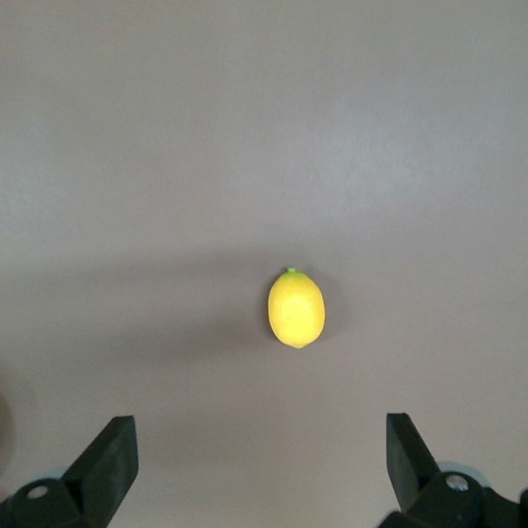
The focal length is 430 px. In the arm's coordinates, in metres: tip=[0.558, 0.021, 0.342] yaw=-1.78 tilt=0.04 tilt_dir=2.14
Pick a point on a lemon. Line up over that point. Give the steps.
Lemon: pixel (296, 305)
Going straight down, the gripper lands at: (285, 280)
Error right in the image ≈ 0.011 m
Error up in the image ≈ -0.025 m
Image right, in the arm's axes = (cos(yaw), sin(yaw)) = (cos(-1.78), sin(-1.78)) = (-0.208, -0.978)
Image up, in the arm's axes = (-sin(yaw), cos(yaw)) = (0.978, -0.208)
Move = error right * image right + error up * image up = 0.011 * (-0.208, -0.978) + (-0.025) * (0.978, -0.208) = (-0.027, -0.006) m
New position = tip + move = (0.558, 0.021) + (-0.027, -0.006) = (0.531, 0.015) m
Length of the move = sqrt((-0.027)^2 + (-0.006)^2) = 0.028 m
Lined up before moving (within 0.02 m)? 0.028 >= 0.02, so no
